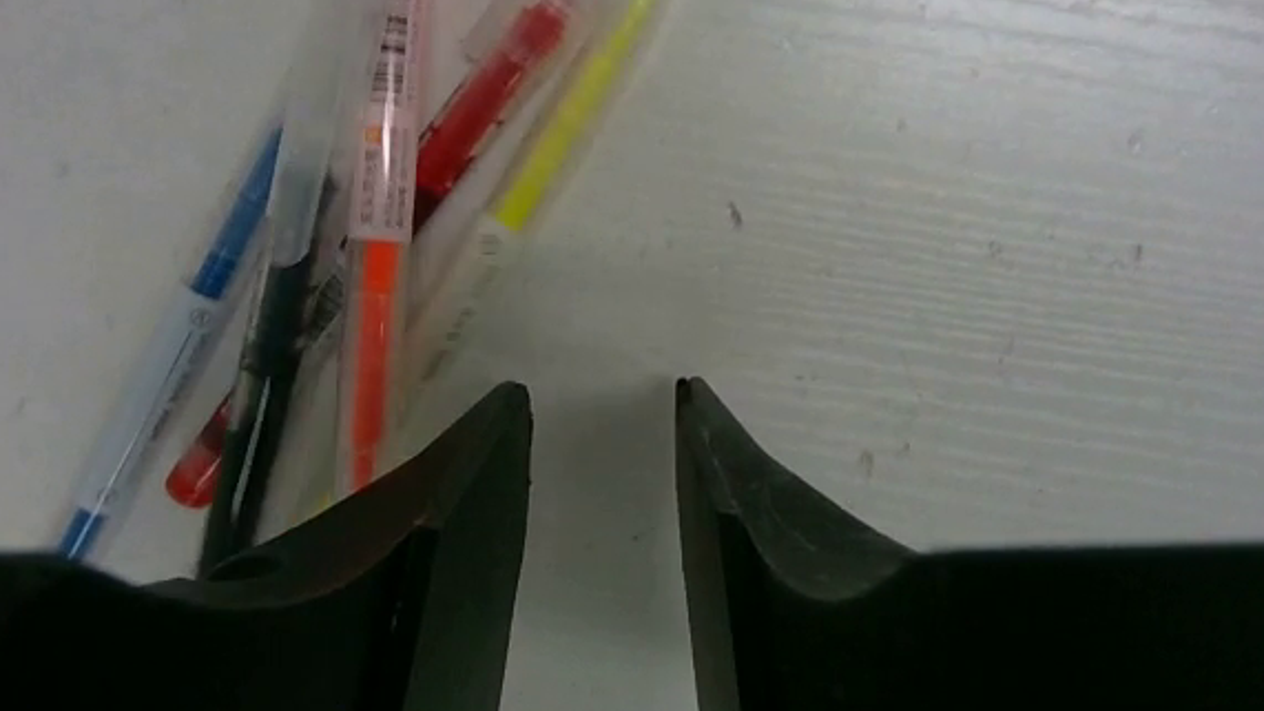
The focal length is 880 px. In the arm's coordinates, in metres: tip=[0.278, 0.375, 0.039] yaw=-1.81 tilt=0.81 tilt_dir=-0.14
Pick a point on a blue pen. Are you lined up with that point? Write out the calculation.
Blue pen: at (173, 357)
Going straight down, the gripper lands at: (608, 390)
Error right in the image ≈ -0.078 m
Error up in the image ≈ 0.007 m
Image right, in the arm's axes = (cos(yaw), sin(yaw)) = (cos(-1.81), sin(-1.81)) = (-0.237, -0.972)
Image up, in the arm's axes = (-sin(yaw), cos(yaw)) = (0.972, -0.237)
Move = error right × image right + error up × image up = -0.078 × (-0.237, -0.972) + 0.007 × (0.972, -0.237) = (0.025, 0.074) m
Goal = tip + move = (0.278, 0.375) + (0.025, 0.074) = (0.303, 0.449) m
Length of the move = √(0.025² + 0.074²) = 0.078 m
Lined up (within 0.02 m)? 0.078 ≥ 0.02, so no
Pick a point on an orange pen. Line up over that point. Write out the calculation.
Orange pen: at (386, 169)
Going straight down, the gripper lands at: (608, 390)
Error right in the image ≈ -0.033 m
Error up in the image ≈ 0.039 m
Image right, in the arm's axes = (cos(yaw), sin(yaw)) = (cos(-1.81), sin(-1.81)) = (-0.237, -0.972)
Image up, in the arm's axes = (-sin(yaw), cos(yaw)) = (0.972, -0.237)
Move = error right × image right + error up × image up = -0.033 × (-0.237, -0.972) + 0.039 × (0.972, -0.237) = (0.046, 0.023) m
Goal = tip + move = (0.278, 0.375) + (0.046, 0.023) = (0.324, 0.398) m
Length of the move = √(0.046² + 0.023²) = 0.051 m
Lined up before moving (within 0.02 m)? 0.051 ≥ 0.02, so no
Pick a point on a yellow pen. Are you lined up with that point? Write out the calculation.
Yellow pen: at (556, 145)
Going straight down, the gripper lands at: (608, 390)
Error right in the image ≈ -0.008 m
Error up in the image ≈ 0.043 m
Image right, in the arm's axes = (cos(yaw), sin(yaw)) = (cos(-1.81), sin(-1.81)) = (-0.237, -0.972)
Image up, in the arm's axes = (-sin(yaw), cos(yaw)) = (0.972, -0.237)
Move = error right × image right + error up × image up = -0.008 × (-0.237, -0.972) + 0.043 × (0.972, -0.237) = (0.044, -0.002) m
Goal = tip + move = (0.278, 0.375) + (0.044, -0.002) = (0.322, 0.373) m
Length of the move = √(0.044² + (-0.002)²) = 0.044 m
Lined up (within 0.02 m)? 0.044 ≥ 0.02, so no
